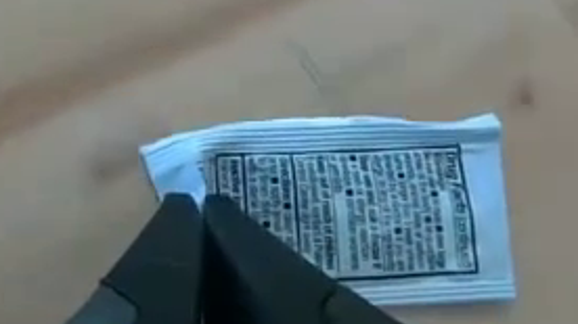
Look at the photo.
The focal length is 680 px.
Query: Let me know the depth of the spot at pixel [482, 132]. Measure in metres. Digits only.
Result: 0.122
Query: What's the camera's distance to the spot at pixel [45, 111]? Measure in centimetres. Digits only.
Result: 10.1
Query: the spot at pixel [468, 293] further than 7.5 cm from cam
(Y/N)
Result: Y
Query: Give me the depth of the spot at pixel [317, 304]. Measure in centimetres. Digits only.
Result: 7.4
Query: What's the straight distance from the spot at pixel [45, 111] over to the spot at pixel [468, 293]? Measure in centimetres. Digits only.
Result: 7.3
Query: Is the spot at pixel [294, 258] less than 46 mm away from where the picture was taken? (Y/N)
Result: N
